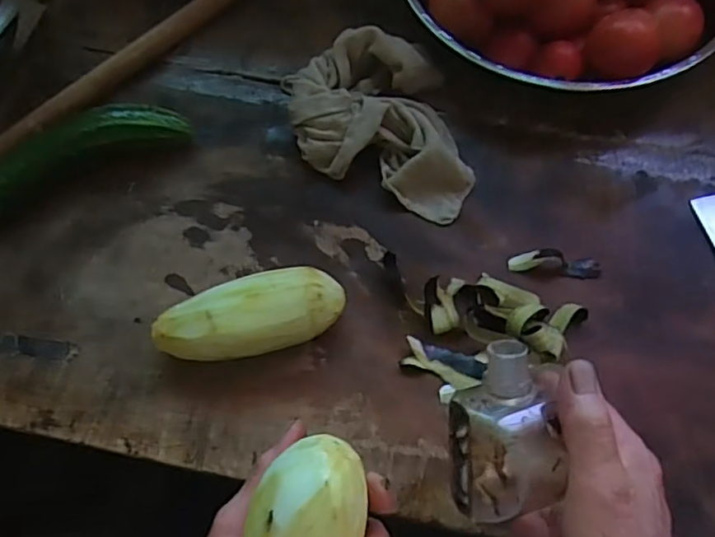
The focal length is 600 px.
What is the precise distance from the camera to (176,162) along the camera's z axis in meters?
0.483

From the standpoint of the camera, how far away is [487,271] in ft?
1.452

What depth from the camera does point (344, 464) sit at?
0.821 feet

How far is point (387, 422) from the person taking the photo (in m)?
0.397

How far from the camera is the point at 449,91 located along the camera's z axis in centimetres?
49.4

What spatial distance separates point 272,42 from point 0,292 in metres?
0.310

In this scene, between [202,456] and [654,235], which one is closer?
[202,456]

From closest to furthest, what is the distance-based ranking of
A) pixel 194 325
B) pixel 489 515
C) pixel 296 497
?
pixel 296 497, pixel 489 515, pixel 194 325

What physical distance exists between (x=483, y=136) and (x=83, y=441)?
0.373 metres

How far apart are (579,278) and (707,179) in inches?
5.59

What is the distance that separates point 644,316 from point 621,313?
1.7 centimetres

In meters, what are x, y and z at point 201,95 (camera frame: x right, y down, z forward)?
(-0.133, -0.147, 0.509)

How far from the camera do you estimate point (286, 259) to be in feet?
1.472

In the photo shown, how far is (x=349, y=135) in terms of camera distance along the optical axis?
0.459 metres

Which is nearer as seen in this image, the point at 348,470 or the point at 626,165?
the point at 348,470

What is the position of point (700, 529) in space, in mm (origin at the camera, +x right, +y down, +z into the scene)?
(210, 160, 365)

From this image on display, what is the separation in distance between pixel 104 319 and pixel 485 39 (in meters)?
0.364

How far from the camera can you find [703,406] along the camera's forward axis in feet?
1.303

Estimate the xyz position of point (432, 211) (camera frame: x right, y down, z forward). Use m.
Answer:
(0.057, -0.044, 0.461)

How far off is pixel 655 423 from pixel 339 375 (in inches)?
8.23

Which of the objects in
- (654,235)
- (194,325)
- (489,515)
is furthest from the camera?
(654,235)

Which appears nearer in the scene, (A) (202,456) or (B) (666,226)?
(A) (202,456)

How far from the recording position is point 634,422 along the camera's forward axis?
0.390 meters
